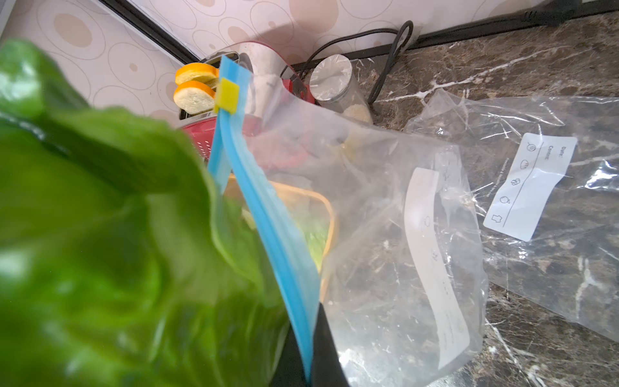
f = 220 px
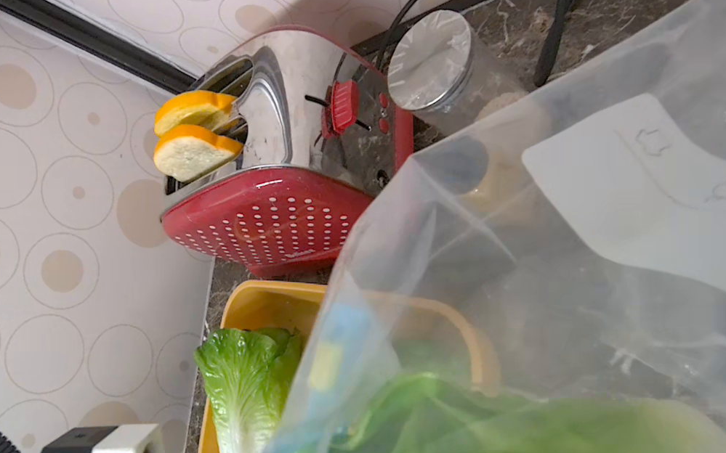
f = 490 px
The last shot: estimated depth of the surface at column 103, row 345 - 27.2 in
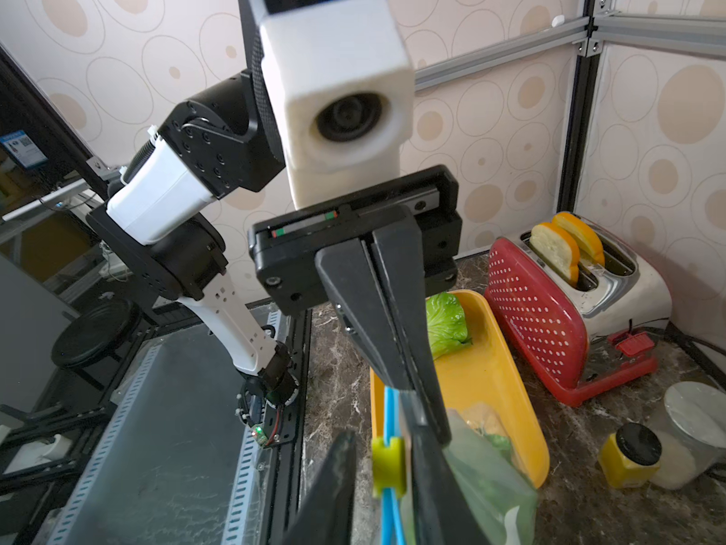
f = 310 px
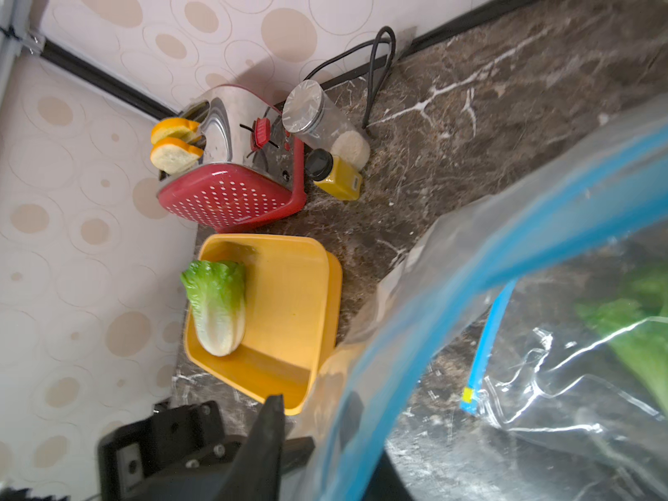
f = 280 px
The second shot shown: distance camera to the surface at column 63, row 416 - 25.2 in
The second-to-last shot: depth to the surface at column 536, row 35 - 21.7 in
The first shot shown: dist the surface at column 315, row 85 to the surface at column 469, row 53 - 11.3 in
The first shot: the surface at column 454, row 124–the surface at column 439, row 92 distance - 2.6 in
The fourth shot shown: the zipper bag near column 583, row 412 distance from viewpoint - 10.4 in
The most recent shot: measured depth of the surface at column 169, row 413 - 6.6 in
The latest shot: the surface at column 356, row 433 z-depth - 2.9 in
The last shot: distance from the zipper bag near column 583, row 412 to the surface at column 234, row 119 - 20.8 in
